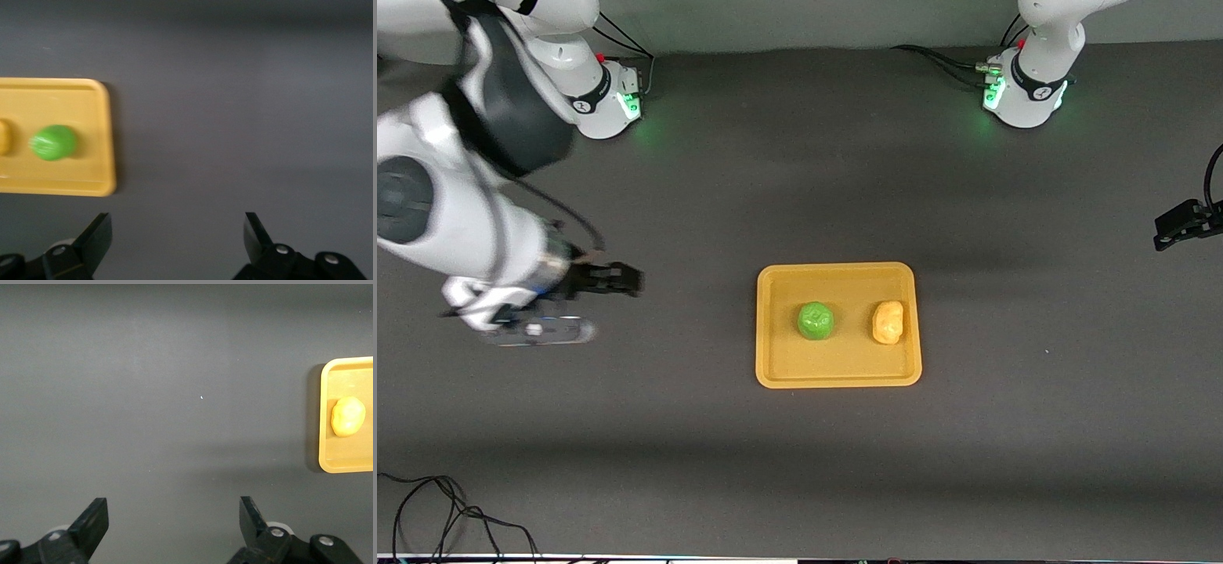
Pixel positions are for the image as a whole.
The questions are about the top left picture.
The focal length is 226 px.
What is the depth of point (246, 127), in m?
0.491
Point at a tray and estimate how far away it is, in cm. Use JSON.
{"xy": [88, 104], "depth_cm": 49.4}
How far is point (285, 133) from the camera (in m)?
0.489
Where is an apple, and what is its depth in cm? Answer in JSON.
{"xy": [53, 142], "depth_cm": 45.9}
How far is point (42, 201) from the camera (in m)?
0.561
